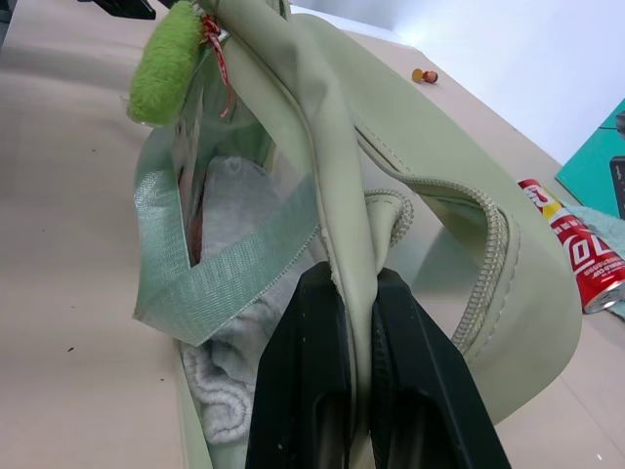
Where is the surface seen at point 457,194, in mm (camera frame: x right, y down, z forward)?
(37, -10, 95)

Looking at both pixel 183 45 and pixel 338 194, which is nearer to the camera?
pixel 338 194

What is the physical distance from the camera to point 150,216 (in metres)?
0.175

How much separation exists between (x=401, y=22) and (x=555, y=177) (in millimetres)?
584

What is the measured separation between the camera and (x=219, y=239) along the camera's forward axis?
19.4 cm

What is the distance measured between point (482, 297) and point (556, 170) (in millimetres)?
664

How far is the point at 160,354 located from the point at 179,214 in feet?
0.283

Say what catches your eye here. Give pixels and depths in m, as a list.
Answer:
- zipper track (493, 245): 0.083 m

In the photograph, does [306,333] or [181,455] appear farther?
[181,455]

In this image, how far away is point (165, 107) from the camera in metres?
0.155

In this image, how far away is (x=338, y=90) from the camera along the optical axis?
11.0cm

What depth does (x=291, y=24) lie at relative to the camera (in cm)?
13.0

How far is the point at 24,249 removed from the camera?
0.755ft

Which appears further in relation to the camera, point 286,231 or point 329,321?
point 286,231

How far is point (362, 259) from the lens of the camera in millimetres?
76

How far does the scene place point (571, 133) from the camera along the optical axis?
2.071 feet

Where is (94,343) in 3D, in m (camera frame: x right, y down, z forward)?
(-0.113, 0.058, 0.203)

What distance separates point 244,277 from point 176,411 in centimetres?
11.6
